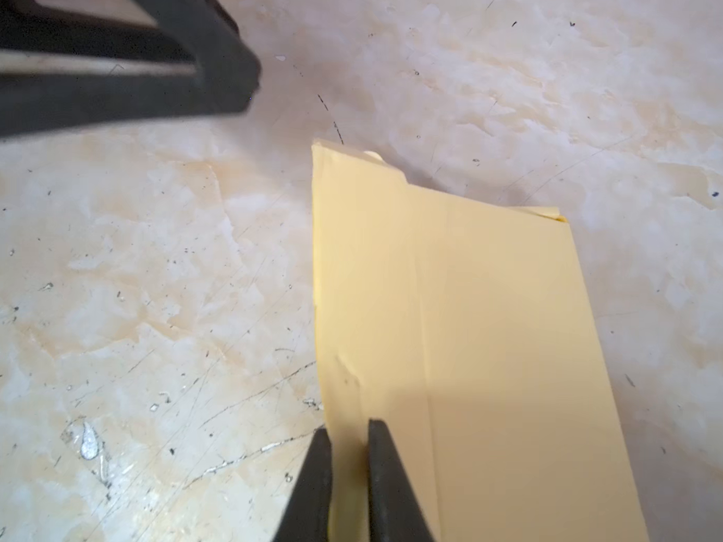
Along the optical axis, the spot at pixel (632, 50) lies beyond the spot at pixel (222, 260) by 7.2 centimeters.
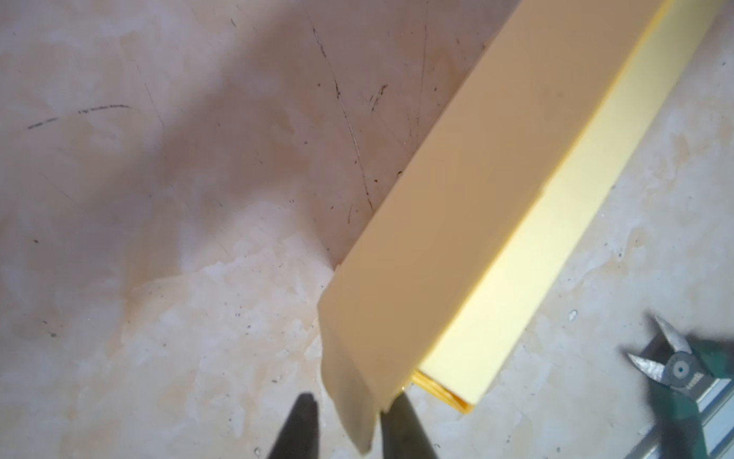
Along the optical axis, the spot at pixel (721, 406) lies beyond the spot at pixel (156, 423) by 8.0 centimeters.
